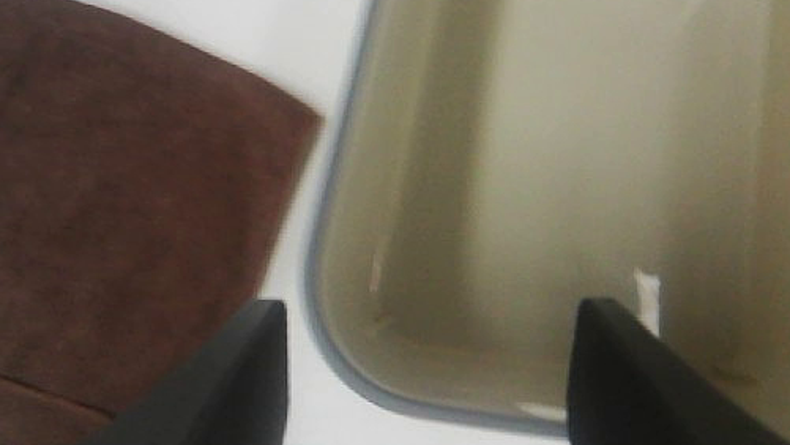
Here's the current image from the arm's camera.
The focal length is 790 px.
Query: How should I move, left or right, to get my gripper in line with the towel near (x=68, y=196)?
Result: Left
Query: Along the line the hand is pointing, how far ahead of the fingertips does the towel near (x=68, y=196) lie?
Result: Roughly 0.283 m
